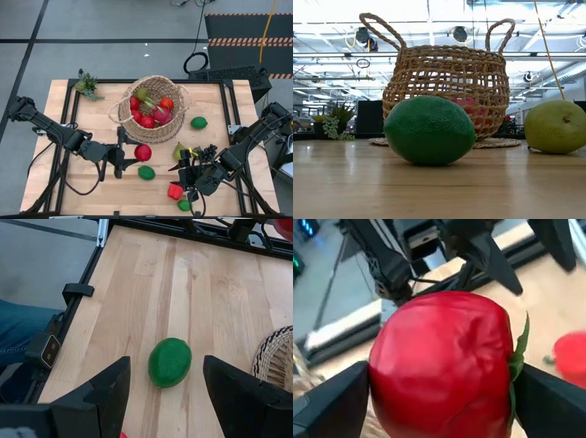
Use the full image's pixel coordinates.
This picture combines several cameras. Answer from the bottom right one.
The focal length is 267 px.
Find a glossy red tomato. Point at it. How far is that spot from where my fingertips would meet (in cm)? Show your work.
Where the fingertips would meet: pixel (437, 375), depth ≈ 11.0 cm
Glossy red tomato: pixel (445, 376), depth ≈ 8.7 cm
Forward = object depth - fingertip depth = 8.7 - 11.0 = -2.3 cm
Right of the fingertips ≈ 0.1 cm
Down from the fingertips ≈ -0.4 cm
Straight-line distance = √(forward² + right² + down²) = √((-2.3)² + 0.1² + (-0.4)²) = 2.3 cm
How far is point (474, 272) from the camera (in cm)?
62.7
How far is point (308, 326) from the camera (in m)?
3.154
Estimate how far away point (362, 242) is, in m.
0.540
